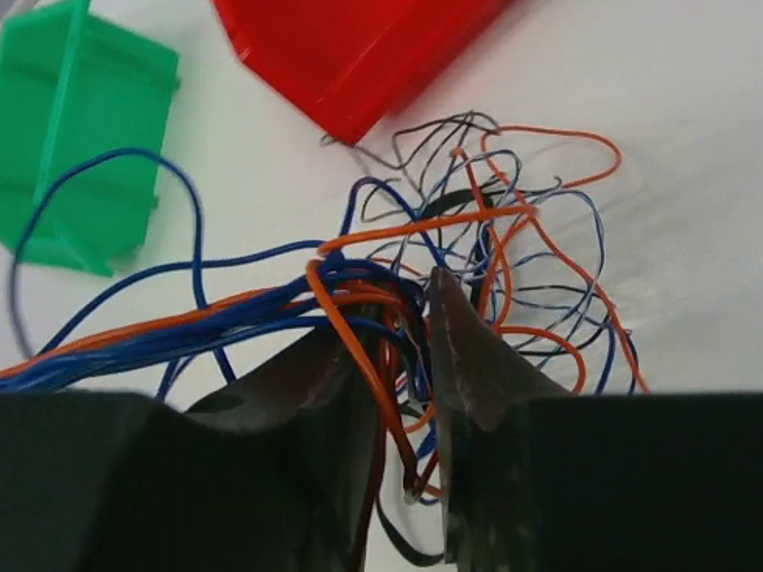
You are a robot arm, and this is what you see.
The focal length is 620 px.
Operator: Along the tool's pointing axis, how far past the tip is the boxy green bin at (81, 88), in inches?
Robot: 8.9 inches
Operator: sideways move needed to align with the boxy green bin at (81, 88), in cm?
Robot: 21.4 centimeters left
